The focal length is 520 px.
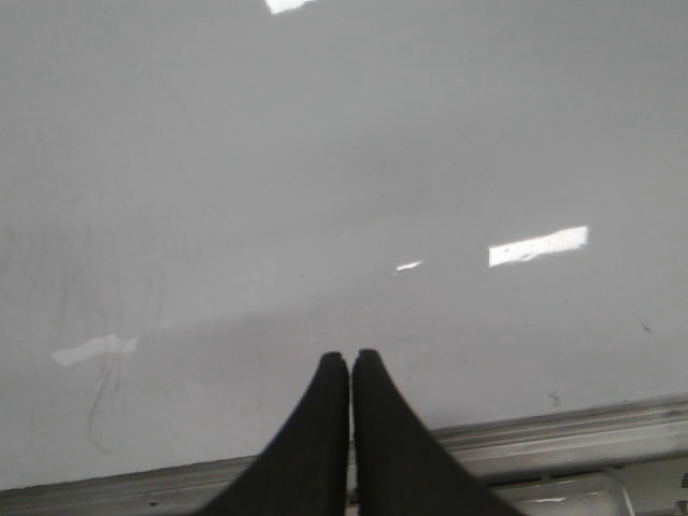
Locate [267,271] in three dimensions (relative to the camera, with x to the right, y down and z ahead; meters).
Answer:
(-0.032, 0.010, 0.210)

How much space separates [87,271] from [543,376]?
0.613 feet

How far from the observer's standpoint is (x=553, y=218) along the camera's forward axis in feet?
0.63

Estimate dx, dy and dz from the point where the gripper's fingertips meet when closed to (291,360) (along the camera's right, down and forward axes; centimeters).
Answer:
(-2.3, 1.3, 9.2)

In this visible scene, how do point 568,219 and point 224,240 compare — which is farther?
point 224,240

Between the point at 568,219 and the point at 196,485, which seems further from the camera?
the point at 196,485

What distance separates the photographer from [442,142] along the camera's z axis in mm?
196

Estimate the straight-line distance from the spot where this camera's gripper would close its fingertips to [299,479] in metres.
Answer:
0.05

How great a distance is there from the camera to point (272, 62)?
0.672 ft

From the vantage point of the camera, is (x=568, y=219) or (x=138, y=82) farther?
(x=138, y=82)

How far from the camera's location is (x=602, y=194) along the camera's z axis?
188mm

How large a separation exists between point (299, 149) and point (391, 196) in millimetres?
41

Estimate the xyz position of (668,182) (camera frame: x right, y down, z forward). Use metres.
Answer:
(0.111, -0.022, 0.184)

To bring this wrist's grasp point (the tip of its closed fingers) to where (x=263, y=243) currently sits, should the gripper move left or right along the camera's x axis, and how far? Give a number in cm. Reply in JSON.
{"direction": "left", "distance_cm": 3.4}

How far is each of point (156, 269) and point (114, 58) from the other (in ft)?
0.29

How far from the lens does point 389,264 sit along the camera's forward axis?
20.1cm

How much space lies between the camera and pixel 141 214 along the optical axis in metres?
0.22

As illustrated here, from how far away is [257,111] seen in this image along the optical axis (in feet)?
0.68

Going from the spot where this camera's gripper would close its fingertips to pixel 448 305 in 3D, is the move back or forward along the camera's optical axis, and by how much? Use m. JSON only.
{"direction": "forward", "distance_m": 0.081}

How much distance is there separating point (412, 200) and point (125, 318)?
12.8 centimetres

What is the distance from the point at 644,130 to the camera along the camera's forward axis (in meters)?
0.18

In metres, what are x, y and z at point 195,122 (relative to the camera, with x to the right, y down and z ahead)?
(-0.061, -0.050, 0.211)

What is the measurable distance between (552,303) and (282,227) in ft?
0.34

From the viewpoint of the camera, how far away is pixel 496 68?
0.629 feet

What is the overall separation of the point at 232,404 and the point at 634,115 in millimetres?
185
